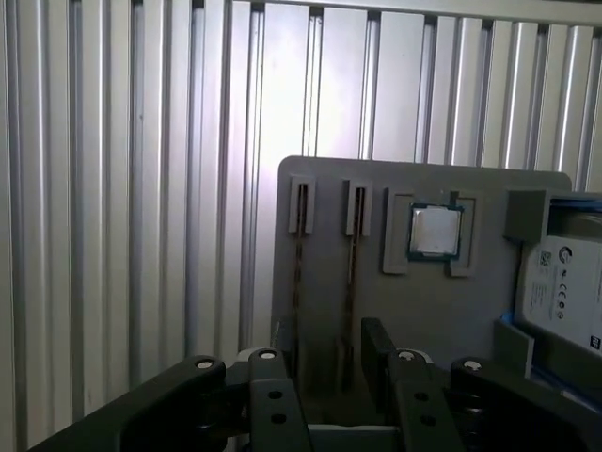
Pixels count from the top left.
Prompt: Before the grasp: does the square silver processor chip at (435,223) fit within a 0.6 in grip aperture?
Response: No

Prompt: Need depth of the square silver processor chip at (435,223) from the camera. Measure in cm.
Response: 24 cm

